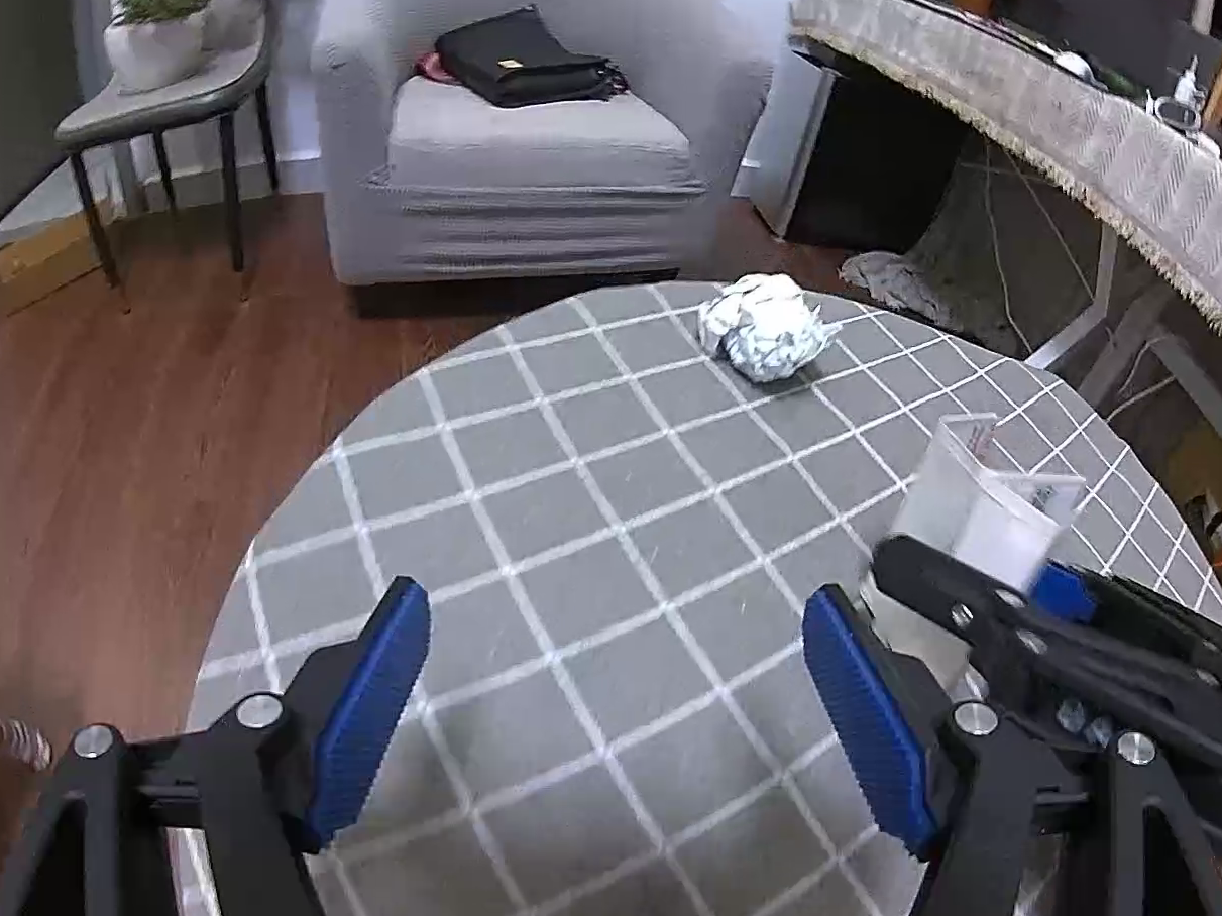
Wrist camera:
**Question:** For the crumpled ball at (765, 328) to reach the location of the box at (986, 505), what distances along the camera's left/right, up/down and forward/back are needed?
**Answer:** Right: 1.4 inches; down: 2.5 inches; back: 4.6 inches

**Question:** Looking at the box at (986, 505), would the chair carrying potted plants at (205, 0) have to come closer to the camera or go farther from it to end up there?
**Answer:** Closer

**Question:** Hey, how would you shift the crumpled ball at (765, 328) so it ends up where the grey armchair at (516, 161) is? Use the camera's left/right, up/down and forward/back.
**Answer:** Left: 8.3 inches; up: 14.1 inches; forward: 24.0 inches

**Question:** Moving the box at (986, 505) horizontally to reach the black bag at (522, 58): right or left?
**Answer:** Left

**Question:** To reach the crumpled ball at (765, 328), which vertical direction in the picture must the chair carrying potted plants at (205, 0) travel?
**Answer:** Down

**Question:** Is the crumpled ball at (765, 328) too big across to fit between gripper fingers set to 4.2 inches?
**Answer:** No

